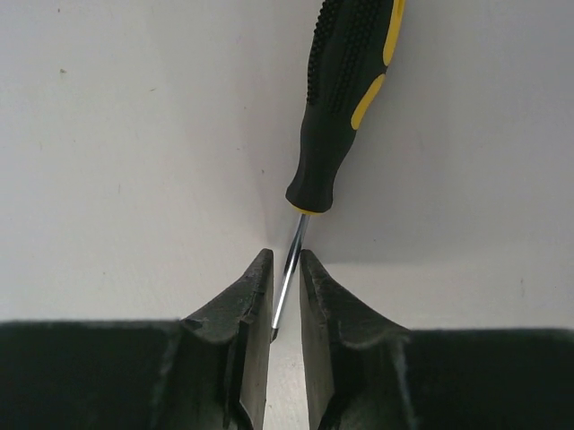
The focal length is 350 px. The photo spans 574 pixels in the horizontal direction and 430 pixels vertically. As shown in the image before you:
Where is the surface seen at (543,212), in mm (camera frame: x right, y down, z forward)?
(86, -1, 117)

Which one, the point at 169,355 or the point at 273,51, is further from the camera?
the point at 273,51

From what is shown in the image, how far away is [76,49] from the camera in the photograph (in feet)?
0.552

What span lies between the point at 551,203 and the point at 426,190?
3.9cm

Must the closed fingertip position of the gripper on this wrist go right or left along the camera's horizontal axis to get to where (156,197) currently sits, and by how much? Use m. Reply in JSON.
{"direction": "left", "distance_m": 0.065}

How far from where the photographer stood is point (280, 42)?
133 millimetres

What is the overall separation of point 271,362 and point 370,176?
4.22 inches

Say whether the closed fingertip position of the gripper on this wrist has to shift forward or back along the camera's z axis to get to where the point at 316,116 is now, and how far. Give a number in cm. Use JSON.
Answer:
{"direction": "back", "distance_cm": 3.3}

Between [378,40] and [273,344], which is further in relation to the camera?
[273,344]

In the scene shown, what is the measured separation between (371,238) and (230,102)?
8.1 centimetres

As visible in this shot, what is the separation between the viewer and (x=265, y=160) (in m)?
0.148

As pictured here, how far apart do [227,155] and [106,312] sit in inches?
5.29

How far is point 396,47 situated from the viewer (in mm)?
120

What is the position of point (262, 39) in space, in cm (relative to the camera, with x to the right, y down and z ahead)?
(-1.1, -6.8, 13.5)

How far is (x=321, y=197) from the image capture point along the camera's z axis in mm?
130

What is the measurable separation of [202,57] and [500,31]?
109 mm

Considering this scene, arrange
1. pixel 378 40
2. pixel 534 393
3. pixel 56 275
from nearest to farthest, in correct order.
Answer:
1. pixel 534 393
2. pixel 378 40
3. pixel 56 275

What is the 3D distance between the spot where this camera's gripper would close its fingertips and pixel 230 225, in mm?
31

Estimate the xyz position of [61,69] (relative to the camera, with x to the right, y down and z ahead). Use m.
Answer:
(-0.115, -0.073, 0.175)

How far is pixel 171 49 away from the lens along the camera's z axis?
0.150m

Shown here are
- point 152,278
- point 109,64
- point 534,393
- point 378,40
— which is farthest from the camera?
point 152,278

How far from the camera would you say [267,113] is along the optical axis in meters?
0.142

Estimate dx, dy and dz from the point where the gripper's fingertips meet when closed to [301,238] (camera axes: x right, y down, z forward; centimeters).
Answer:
(0.7, -0.7, 0.1)

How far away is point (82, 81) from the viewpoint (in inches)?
6.77

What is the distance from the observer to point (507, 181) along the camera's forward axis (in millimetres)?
118

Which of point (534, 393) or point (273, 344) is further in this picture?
point (273, 344)

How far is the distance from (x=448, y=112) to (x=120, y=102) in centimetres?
14.5
